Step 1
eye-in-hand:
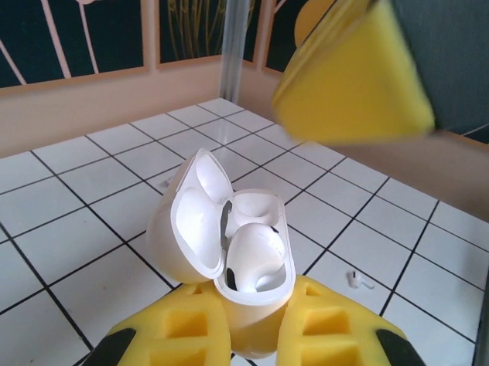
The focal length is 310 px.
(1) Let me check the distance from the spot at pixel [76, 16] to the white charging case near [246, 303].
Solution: 61.5 cm
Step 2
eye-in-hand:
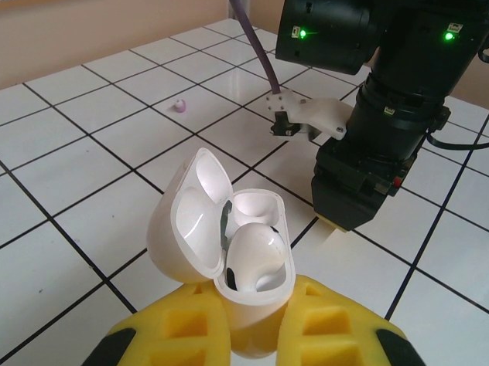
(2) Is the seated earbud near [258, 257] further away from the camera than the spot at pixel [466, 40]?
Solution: Nope
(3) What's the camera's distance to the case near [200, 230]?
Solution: 8.1 cm
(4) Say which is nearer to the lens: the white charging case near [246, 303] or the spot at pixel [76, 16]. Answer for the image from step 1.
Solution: The white charging case near [246, 303]
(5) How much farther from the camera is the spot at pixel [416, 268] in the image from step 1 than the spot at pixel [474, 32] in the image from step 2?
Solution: 27.0 cm
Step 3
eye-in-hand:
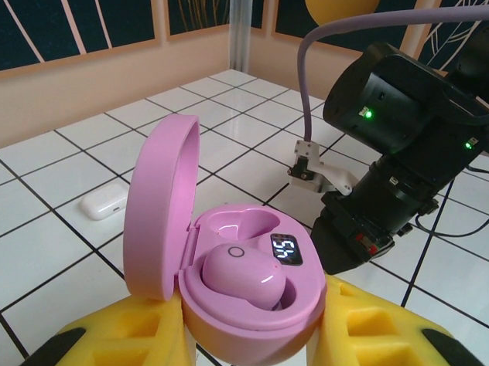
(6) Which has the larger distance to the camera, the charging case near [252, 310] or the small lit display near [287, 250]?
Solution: The small lit display
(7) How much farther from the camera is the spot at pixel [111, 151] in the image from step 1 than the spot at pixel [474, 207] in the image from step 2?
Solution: 22.8 cm
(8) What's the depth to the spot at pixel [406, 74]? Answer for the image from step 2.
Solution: 19.6 cm
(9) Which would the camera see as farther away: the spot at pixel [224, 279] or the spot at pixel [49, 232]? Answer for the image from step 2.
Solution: The spot at pixel [49, 232]
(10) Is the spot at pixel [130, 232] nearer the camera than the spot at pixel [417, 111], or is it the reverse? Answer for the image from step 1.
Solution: The spot at pixel [417, 111]
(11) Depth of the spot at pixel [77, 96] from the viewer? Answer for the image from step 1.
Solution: 57.7 cm
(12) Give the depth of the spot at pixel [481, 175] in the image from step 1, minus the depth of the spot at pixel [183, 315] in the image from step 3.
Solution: 52.4 cm
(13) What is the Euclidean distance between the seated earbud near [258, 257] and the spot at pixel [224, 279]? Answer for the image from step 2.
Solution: 1.1 cm
